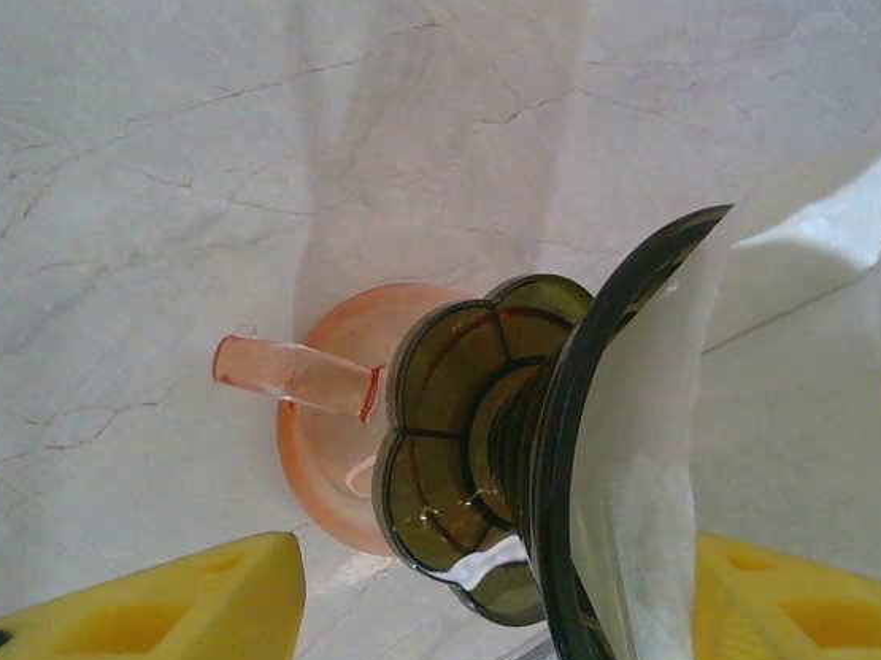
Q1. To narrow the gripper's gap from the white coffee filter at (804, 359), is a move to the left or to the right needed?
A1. right

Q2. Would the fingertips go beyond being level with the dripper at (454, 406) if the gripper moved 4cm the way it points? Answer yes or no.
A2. no

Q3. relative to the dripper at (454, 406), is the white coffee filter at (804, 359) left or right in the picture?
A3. right

